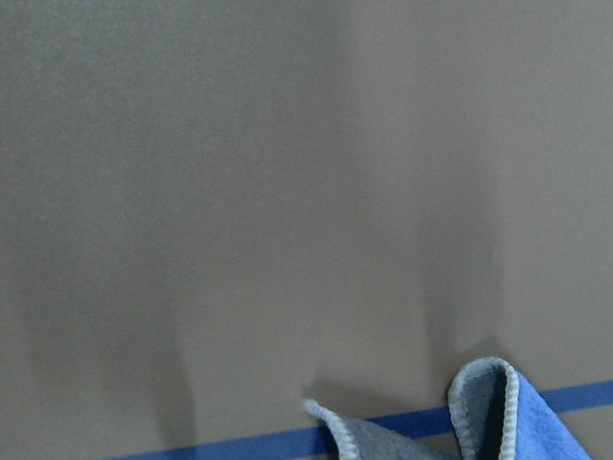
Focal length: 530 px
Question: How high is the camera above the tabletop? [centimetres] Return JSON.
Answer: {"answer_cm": 17.3}

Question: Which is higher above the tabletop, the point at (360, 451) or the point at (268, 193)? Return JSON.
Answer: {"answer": "point at (360, 451)"}

